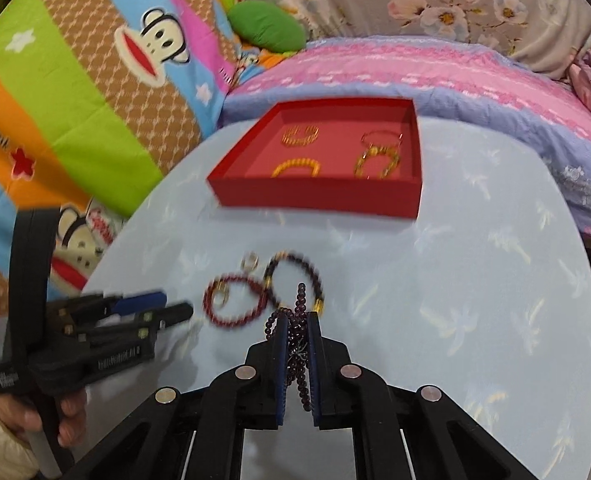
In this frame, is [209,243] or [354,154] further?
[354,154]

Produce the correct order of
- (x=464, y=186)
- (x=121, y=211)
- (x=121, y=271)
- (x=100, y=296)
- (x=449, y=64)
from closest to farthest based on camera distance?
(x=100, y=296) < (x=464, y=186) < (x=121, y=271) < (x=121, y=211) < (x=449, y=64)

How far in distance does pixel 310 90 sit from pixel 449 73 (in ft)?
1.23

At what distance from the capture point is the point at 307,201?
27.1 cm

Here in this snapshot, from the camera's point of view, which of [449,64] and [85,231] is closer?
[85,231]

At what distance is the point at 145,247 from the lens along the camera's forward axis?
0.32 meters

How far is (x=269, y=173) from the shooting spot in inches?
13.88

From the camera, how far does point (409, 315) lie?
18.1cm

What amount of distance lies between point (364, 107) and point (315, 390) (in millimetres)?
424

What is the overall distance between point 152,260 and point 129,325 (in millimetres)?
180

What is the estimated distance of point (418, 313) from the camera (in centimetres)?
18.0

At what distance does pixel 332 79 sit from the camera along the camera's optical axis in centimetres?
50.5

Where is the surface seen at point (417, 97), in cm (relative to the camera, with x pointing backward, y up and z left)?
(-39.7, 27.3, -22.7)

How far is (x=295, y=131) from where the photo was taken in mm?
420

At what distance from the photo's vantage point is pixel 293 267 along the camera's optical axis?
0.24 meters

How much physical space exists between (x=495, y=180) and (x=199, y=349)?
1.260 ft

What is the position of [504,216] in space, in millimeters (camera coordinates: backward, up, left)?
(-214, 31, -228)
